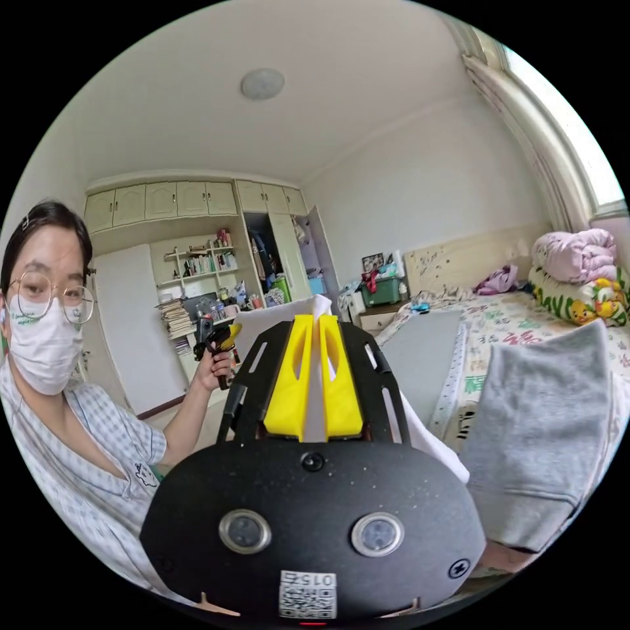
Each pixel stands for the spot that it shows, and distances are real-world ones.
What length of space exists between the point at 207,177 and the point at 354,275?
376.0cm

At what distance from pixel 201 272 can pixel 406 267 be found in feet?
12.982

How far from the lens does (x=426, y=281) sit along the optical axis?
2.885m

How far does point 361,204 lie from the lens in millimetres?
3390

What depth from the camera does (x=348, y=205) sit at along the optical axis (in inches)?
141.55

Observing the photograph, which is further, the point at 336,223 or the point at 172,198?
the point at 336,223

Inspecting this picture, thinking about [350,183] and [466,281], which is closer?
[466,281]

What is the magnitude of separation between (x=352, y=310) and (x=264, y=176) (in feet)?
12.177

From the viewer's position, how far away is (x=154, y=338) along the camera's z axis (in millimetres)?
2747

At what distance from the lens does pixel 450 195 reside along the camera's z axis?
2.205 metres

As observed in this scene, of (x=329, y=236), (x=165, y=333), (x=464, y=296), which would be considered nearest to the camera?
(x=464, y=296)

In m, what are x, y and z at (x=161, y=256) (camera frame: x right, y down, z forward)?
(-2.980, -1.296, 2.862)

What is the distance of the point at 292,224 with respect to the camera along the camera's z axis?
4.021m

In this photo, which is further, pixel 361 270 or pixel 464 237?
pixel 361 270

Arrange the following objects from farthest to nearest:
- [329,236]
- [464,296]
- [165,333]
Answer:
1. [329,236]
2. [165,333]
3. [464,296]

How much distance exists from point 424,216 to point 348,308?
2.265m

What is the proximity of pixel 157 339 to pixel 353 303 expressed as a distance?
379.4cm

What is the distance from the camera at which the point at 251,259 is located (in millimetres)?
3373

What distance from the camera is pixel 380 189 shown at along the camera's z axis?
302.3cm

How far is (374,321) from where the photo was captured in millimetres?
3109

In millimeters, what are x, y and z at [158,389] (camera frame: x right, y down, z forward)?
(-2927, 1296, 2723)

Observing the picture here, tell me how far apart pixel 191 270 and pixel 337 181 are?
3732mm

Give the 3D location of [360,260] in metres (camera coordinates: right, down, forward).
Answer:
(1.083, -1.316, 3.796)
